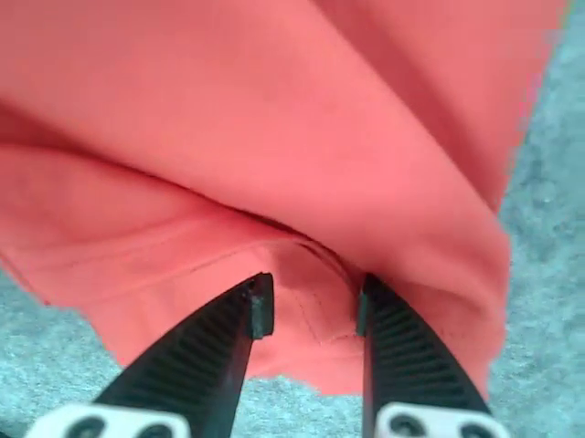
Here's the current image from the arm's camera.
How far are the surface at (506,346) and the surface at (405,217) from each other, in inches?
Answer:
about 3.2 in
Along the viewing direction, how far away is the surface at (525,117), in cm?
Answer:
about 11.2 cm
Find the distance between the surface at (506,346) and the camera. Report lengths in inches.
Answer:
about 6.3 in
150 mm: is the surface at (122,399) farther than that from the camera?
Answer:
no
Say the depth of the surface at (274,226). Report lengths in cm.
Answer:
about 13.5 cm
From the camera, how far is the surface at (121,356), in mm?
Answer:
about 172 mm
